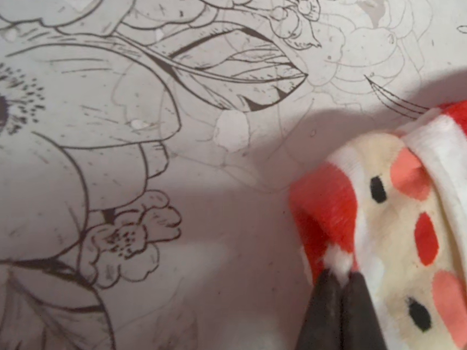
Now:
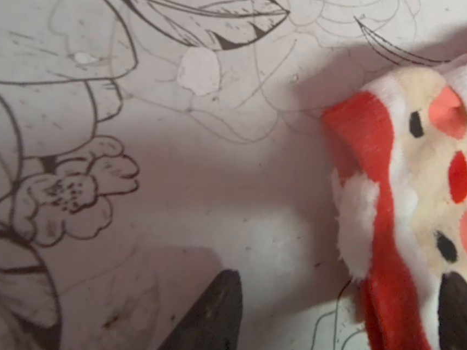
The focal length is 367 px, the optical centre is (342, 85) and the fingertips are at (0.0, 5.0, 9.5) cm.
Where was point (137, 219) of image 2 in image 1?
[179, 263]
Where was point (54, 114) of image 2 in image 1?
[114, 172]
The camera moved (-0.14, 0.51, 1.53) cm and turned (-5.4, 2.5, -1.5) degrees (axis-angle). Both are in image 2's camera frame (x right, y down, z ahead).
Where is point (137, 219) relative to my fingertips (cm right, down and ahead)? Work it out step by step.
In image 1: (179, 263)
Lens distortion: small
Corrected for the turn = (179, 263) rotated by (5.4, -2.5, 1.5) degrees = (162, 221)
Shift in x = 162 - 137 = 25 px
Pixels from centre = 162 - 342 = -180 px
Depth = (focal length * move right - pixels from centre * move ahead) / shift = (367 * (-0.14) - (-180) * 1.53) / 25 = (-51.38 - (-275.4)) / 25 = 224.02 / 25 = 9.0 cm
Right of the camera ≈ -5.0 cm
Down from the camera ≈ 3.1 cm
Offset = (right, down, depth) - fingertips = (-5.0, 3.1, 9.0) - (0.0, 5.0, 9.5) = (-5.0, -1.9, -0.5) cm
Between the fingers? no
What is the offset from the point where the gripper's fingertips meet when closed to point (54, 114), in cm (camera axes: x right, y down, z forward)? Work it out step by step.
In image 1: (114, 172)
Lens distortion: small
Corrected for the turn = (114, 172) rotated by (5.4, -2.5, 1.5) degrees = (94, 132)
Shift in x = 94 - 54 = 40 px
Pixels from centre = 94 - 342 = -248 px
Depth = (focal length * move right - pixels from centre * move ahead) / shift = (367 * (-0.14) - (-248) * 1.53) / 40 = (-51.38 - (-379.44)) / 40 = 328.06 / 40 = 8.2 cm
Right of the camera = (x - centre x) * depth / focal length = (54 - 342) * 8.2 / 367 = -6.4 cm
Down from the camera = (y - centre y) * depth / focal length = (114 - 85) * 8.2 / 367 = 0.6 cm
Offset = (right, down, depth) - fingertips = (-6.4, 0.6, 8.2) - (0.0, 5.0, 9.5) = (-6.4, -4.4, -1.3) cm
Between the fingers? no
